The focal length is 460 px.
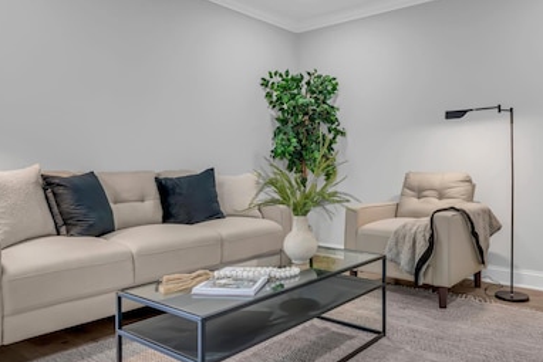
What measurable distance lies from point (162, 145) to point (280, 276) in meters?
2.20

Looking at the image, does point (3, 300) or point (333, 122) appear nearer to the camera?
point (3, 300)

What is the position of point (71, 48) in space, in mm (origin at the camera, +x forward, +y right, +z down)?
(3433, -1382, -937)

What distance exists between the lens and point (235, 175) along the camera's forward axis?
15.0 feet

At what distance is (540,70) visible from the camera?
3347 millimetres

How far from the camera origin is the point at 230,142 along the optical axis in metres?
4.53

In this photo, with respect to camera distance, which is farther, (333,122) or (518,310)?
(333,122)

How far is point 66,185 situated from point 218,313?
174cm

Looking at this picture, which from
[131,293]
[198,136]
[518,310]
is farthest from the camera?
[198,136]

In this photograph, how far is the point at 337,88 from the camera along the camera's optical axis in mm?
4726

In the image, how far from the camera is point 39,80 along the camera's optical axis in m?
3.29

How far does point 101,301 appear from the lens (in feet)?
8.60

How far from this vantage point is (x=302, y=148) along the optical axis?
183 inches

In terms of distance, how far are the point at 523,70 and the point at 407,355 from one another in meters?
2.51

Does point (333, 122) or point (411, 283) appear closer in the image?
point (411, 283)

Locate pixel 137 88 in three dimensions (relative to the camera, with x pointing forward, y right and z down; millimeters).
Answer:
(3800, -1041, -738)

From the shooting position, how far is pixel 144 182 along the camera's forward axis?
11.6 ft

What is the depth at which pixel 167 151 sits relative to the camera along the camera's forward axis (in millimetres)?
4018

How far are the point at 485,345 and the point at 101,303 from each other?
206 centimetres

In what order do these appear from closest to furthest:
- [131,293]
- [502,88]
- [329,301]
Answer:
[131,293]
[329,301]
[502,88]

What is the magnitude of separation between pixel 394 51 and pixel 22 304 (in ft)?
11.7

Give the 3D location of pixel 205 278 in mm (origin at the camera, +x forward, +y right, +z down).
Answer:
(2131, -283, 435)

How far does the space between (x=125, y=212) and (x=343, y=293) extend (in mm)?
1685
